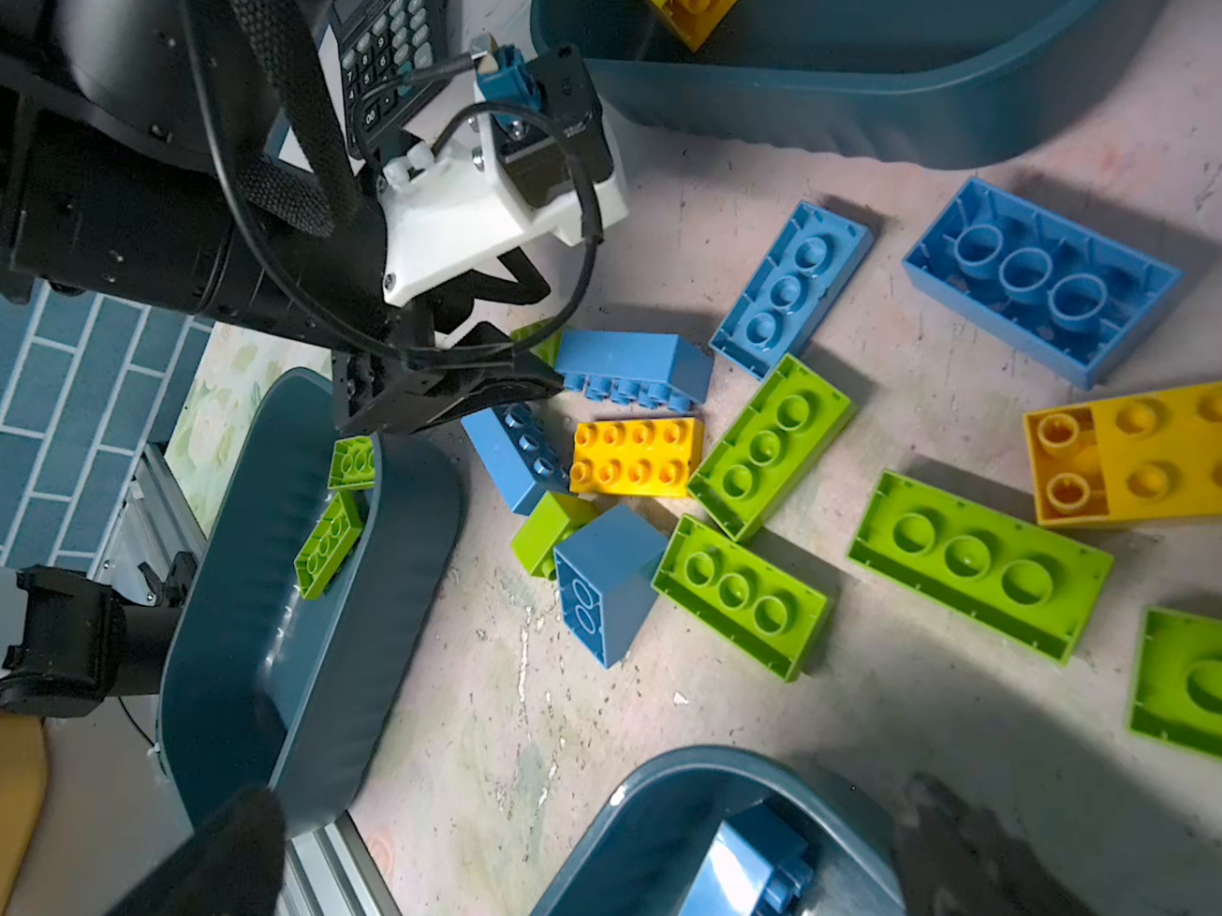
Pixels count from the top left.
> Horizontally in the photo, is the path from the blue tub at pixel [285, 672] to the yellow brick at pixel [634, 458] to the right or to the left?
Right.
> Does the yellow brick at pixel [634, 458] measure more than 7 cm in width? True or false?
False.
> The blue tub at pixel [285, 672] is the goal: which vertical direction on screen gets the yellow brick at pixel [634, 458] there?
Down.
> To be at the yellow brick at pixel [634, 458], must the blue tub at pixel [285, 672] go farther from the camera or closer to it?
Closer.
